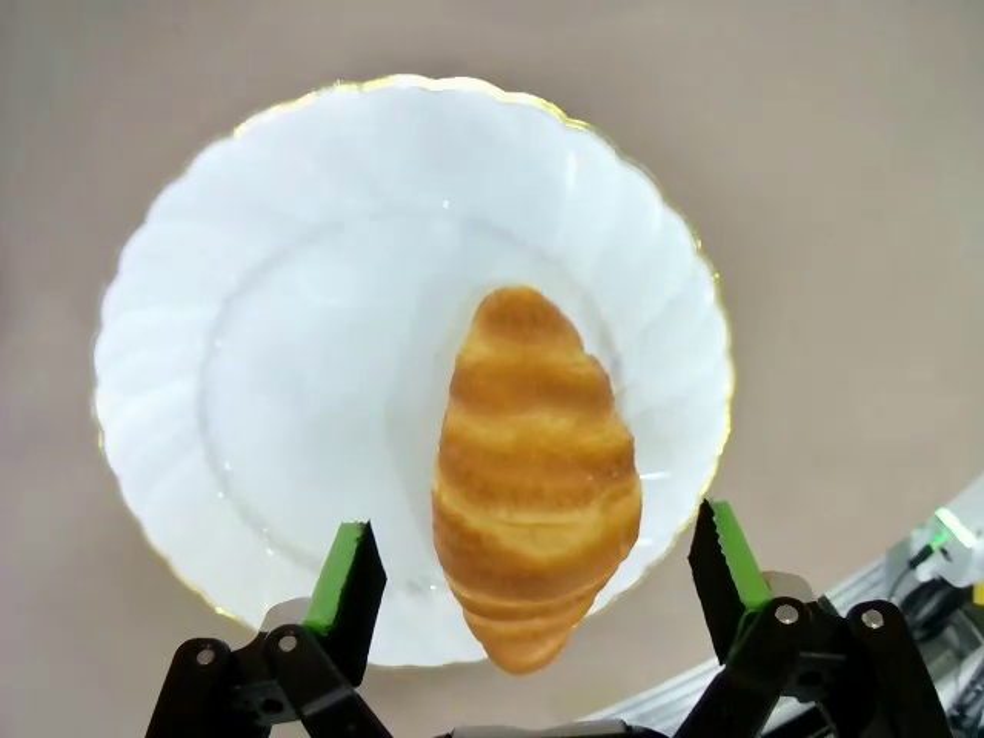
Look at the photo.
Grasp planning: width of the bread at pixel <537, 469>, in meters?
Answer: Something like 0.065 meters.
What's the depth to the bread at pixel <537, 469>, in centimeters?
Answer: 15.5 centimeters, roughly.
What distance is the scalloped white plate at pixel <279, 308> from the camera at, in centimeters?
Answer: Its depth is about 16.4 centimeters.
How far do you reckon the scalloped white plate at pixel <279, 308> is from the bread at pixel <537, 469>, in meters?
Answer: It comes to 0.092 meters.
